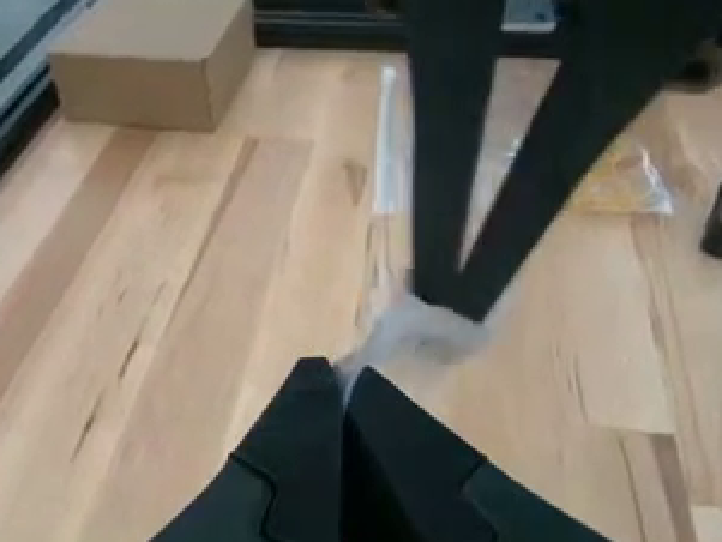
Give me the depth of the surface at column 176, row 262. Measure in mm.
394 mm.
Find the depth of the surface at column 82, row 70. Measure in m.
0.470 m.
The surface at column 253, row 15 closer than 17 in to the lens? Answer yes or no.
No.
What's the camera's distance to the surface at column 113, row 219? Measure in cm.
41.9 cm.
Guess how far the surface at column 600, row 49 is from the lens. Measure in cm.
12.7 cm.
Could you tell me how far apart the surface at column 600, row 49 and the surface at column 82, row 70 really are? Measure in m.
0.413 m.
